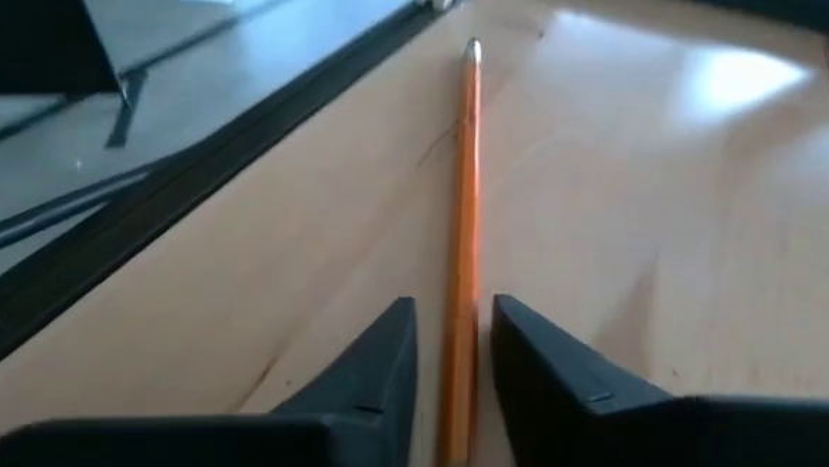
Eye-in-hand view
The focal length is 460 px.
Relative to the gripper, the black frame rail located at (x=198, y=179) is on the left.
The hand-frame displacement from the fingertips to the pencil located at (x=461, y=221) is 0.1 cm right, 2.3 cm up and 0.0 cm back.
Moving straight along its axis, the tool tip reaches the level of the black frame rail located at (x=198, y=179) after 0.8 cm.
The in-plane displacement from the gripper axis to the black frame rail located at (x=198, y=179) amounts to 5.8 cm left and 3.1 cm up.
